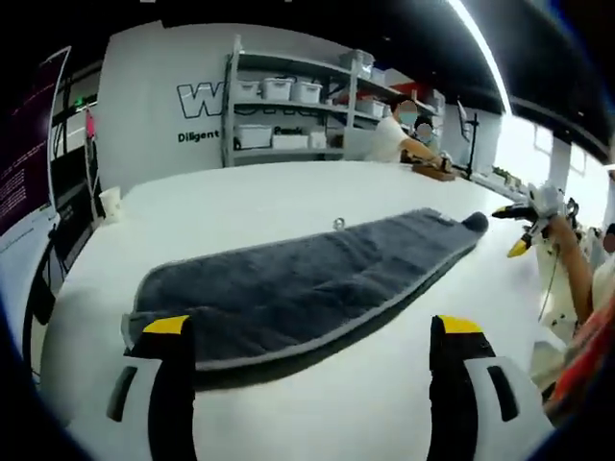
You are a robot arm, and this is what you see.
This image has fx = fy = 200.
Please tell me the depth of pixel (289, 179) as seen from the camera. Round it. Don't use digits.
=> Seventy-four centimetres.
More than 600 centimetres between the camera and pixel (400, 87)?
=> Nope.
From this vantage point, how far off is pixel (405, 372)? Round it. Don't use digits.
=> Fifteen centimetres.
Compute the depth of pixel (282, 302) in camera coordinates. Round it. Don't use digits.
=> Twenty centimetres.
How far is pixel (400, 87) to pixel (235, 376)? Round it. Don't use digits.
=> Five hundred four centimetres.
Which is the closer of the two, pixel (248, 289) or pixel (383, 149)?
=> Pixel (248, 289).
